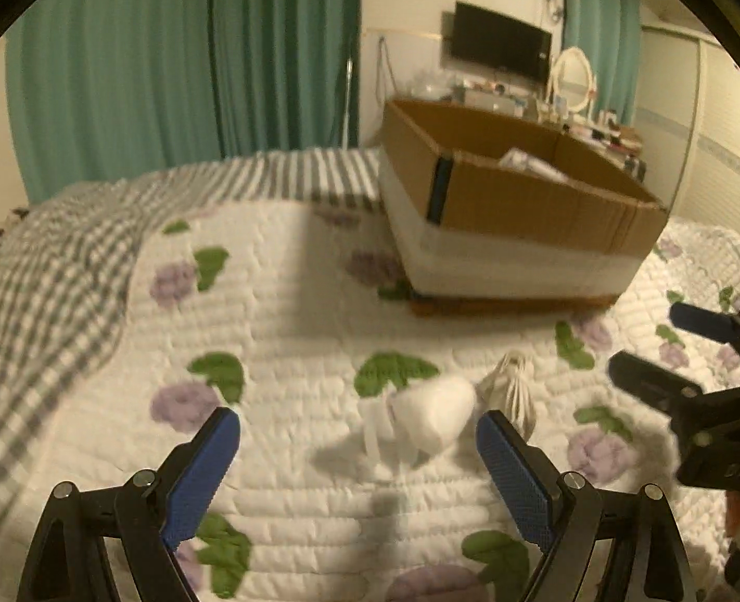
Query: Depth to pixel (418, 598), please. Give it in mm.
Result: 91
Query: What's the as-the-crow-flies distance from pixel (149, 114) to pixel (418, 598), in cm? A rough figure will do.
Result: 152
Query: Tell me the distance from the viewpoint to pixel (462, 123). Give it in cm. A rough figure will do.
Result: 28
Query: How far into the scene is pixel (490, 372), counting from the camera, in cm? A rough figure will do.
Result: 18
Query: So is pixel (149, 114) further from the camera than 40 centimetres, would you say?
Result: yes
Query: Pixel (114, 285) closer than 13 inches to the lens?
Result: yes
